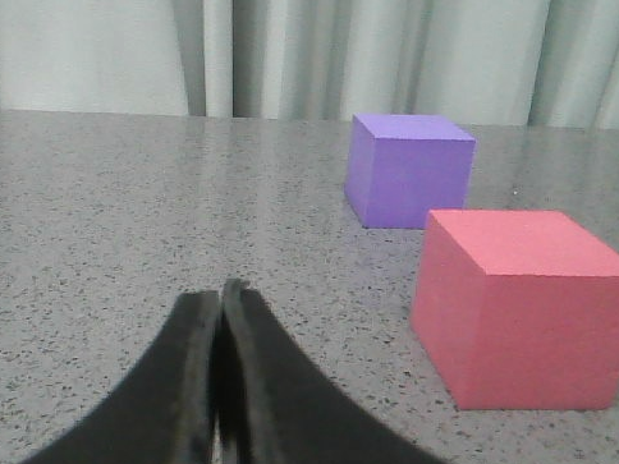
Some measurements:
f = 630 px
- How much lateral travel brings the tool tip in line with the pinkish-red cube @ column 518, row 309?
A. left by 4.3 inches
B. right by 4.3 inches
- B
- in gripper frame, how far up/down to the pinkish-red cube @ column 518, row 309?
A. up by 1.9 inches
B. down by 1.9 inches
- B
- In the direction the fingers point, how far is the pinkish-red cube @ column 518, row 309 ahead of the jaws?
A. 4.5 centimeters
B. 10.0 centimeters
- B
